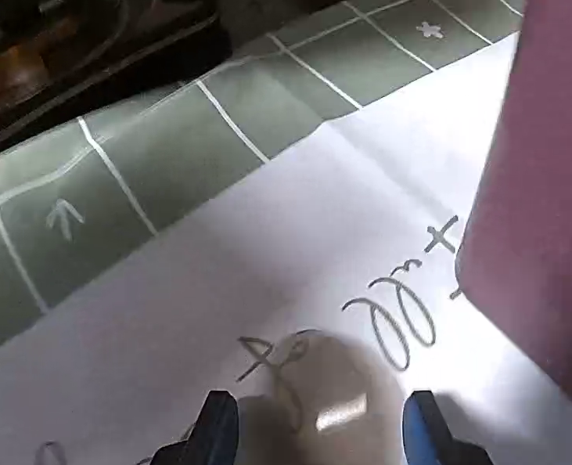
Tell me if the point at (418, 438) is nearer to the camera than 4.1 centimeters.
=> no
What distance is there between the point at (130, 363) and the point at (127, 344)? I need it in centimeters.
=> 0.6
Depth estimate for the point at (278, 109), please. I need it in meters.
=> 0.189
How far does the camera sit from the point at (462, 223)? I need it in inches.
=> 6.1
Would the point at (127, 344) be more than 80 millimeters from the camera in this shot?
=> yes
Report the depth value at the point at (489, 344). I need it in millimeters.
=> 129
